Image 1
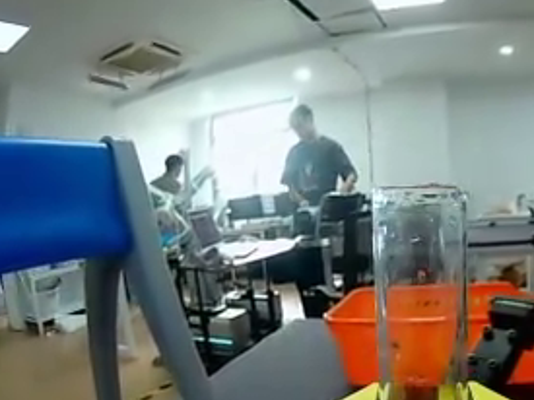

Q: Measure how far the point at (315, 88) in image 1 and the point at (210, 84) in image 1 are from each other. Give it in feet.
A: About 5 ft.
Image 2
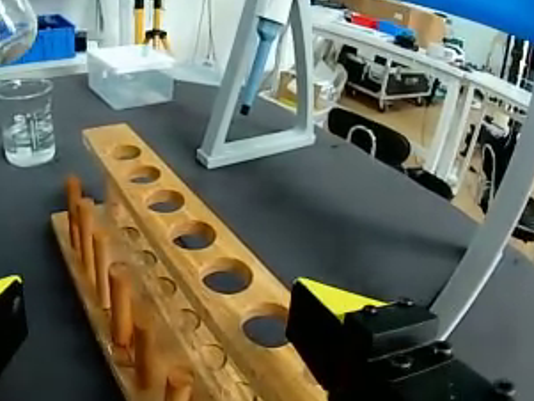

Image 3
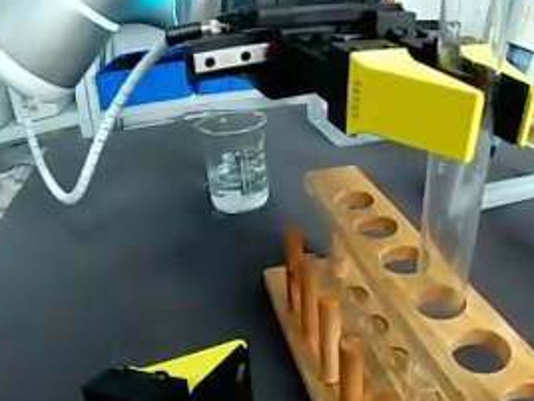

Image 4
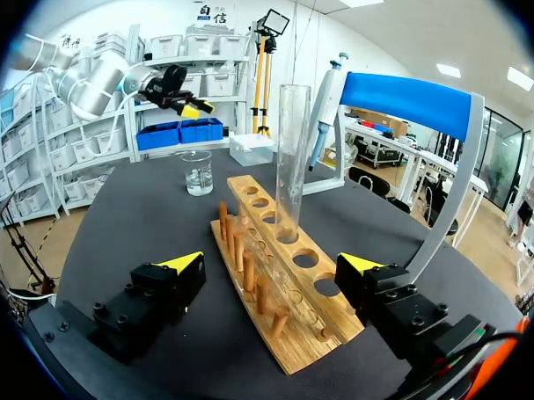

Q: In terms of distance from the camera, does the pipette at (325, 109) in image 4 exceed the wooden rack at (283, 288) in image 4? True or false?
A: True.
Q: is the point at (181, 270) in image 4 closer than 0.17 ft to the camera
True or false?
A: False.
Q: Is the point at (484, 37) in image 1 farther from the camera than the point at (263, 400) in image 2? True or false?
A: True.
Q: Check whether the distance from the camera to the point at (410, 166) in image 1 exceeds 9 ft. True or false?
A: True.
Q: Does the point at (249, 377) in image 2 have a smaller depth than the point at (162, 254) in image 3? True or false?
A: True.
